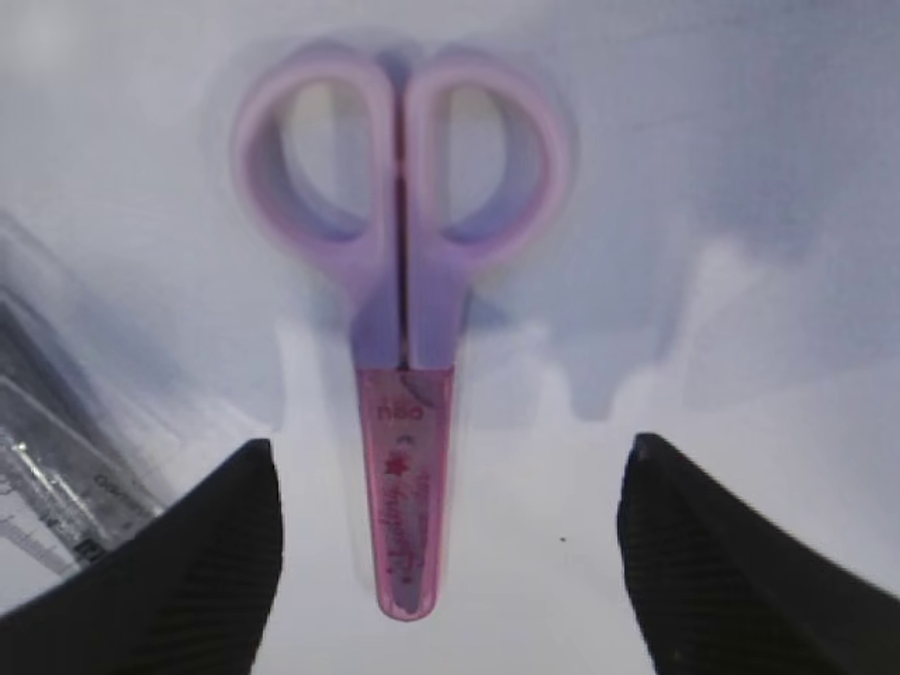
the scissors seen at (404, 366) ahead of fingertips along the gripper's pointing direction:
0.4 inches
